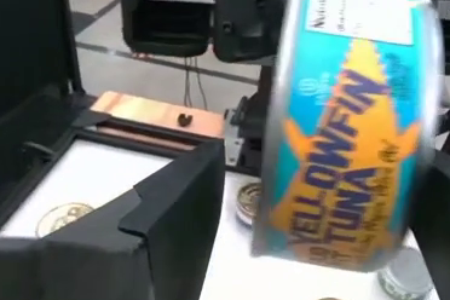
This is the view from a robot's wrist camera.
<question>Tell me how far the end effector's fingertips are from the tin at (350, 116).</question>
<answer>0.037 meters</answer>
